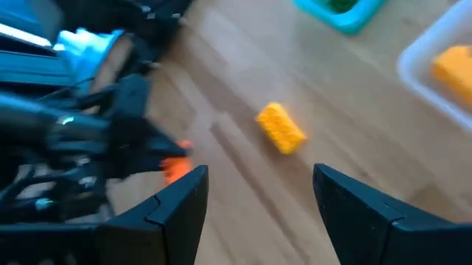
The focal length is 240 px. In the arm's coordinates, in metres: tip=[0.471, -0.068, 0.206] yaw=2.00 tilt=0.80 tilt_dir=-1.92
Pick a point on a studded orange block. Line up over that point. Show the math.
Studded orange block: at (287, 136)
Spot straight below the gripper: (356, 175)
Error right in the picture ≈ -0.071 m
Error up in the picture ≈ 0.048 m
Picture right, in the arm's axes = (cos(yaw), sin(yaw)) = (cos(2.00), sin(2.00)) = (-0.416, 0.909)
Picture up, in the arm's axes = (-sin(yaw), cos(yaw)) = (-0.909, -0.416)
Move = error right × picture right + error up × picture up = -0.071 × (-0.416, 0.909) + 0.048 × (-0.909, -0.416) = (-0.014, -0.085) m
New position = tip + move = (0.471, -0.068) + (-0.014, -0.085) = (0.457, -0.153) m
Distance to move = √((-0.014)² + (-0.085)²) = 0.086 m
Lined up already (within 0.02 m)? 0.086 ≥ 0.02, so no
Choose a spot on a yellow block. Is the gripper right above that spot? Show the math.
Yellow block: at (451, 69)
Spot straight below the gripper: (356, 175)
Error right in the picture ≈ 0.092 m
Error up in the picture ≈ 0.094 m
Picture right, in the arm's axes = (cos(yaw), sin(yaw)) = (cos(2.00), sin(2.00)) = (-0.416, 0.909)
Picture up, in the arm's axes = (-sin(yaw), cos(yaw)) = (-0.909, -0.416)
Move = error right × picture right + error up × picture up = 0.092 × (-0.416, 0.909) + 0.094 × (-0.909, -0.416) = (-0.124, 0.045) m
New position = tip + move = (0.471, -0.068) + (-0.124, 0.045) = (0.347, -0.023) m
Distance to move = √((-0.124)² + 0.045²) = 0.132 m
Lined up (within 0.02 m)? 0.132 ≥ 0.02, so no
